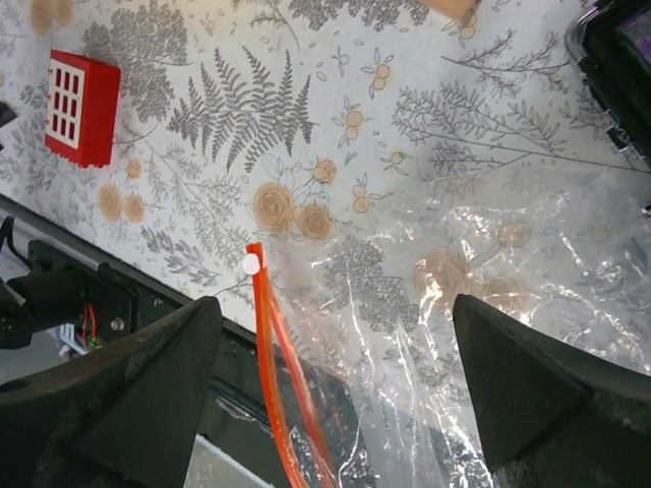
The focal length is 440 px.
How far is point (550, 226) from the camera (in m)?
0.261
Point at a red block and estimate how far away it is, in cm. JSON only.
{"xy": [84, 80], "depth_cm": 40.0}
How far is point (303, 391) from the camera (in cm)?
34.0
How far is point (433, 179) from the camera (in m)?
0.291
